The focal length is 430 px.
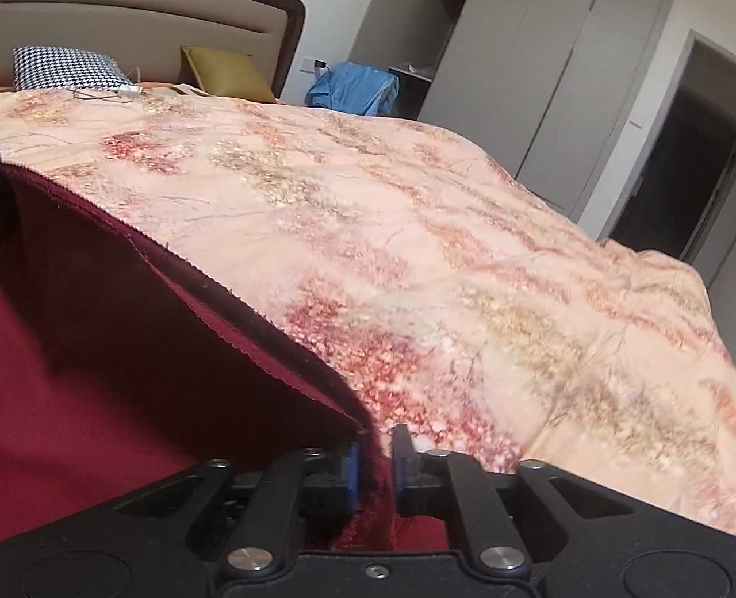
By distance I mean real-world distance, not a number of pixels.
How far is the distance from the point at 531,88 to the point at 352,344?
9.051 feet

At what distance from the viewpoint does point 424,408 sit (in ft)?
0.952

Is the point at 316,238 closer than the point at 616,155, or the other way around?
the point at 316,238

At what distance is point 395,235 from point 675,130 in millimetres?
4158

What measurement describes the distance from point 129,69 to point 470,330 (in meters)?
1.738

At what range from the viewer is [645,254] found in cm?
128.9

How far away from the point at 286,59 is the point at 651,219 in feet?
11.572

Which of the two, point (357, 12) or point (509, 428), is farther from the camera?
point (357, 12)

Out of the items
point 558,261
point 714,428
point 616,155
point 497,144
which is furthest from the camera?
point 497,144

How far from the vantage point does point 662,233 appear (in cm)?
346.4

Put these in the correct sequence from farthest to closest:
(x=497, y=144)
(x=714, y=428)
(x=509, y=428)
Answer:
(x=497, y=144) → (x=714, y=428) → (x=509, y=428)

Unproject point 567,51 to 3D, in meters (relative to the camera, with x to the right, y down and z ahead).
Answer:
(1.275, -1.640, 2.241)

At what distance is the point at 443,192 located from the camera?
98.7 cm

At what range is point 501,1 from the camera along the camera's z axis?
236.9 centimetres

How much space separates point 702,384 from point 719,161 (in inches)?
161.33

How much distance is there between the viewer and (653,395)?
0.406 meters

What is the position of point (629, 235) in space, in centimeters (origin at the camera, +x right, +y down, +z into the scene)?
(249.2, -65.3, 355.1)

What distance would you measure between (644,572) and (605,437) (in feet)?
1.105

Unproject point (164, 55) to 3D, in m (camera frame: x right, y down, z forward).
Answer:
(-0.863, -1.050, 1.466)

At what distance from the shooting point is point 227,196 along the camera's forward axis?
0.519 m

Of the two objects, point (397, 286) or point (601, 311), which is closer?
point (397, 286)

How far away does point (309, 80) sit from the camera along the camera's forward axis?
256.8cm

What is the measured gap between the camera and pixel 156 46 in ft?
4.645
